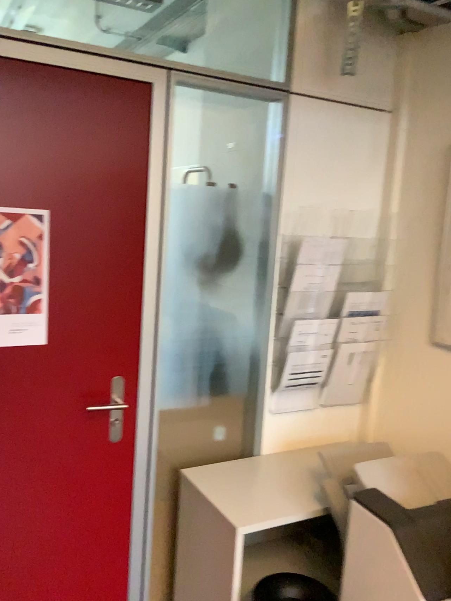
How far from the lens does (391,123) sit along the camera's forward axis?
7.55ft

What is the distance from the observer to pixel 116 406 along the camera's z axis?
6.35 feet

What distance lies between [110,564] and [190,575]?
0.30 meters

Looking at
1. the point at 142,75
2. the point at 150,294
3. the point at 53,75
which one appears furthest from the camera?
the point at 150,294

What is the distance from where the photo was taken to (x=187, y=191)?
215 cm

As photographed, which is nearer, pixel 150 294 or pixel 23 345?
pixel 23 345

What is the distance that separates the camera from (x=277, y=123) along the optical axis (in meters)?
2.12

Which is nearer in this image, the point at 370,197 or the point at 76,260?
the point at 76,260

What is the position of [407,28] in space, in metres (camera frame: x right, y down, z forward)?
(0.71, -1.06, 2.17)

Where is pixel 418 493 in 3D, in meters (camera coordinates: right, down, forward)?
(0.59, 0.59, 1.73)

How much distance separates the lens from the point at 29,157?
1663 mm

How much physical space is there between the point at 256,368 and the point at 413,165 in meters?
1.00

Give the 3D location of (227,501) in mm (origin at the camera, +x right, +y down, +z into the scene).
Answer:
(7, 663, 1870)

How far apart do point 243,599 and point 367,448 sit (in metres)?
0.70

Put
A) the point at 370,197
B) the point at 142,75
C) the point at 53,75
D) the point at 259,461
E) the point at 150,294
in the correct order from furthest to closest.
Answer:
the point at 370,197 > the point at 259,461 > the point at 150,294 > the point at 142,75 > the point at 53,75

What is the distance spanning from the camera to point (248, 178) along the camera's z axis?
2255mm

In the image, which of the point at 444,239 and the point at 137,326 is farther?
the point at 444,239

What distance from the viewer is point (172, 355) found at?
2.17 metres

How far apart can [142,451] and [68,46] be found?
136cm

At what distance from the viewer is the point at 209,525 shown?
1.81 metres

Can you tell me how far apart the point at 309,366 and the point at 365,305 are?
36 centimetres

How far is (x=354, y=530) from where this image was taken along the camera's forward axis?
1.55 metres

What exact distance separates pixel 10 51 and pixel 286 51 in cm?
101
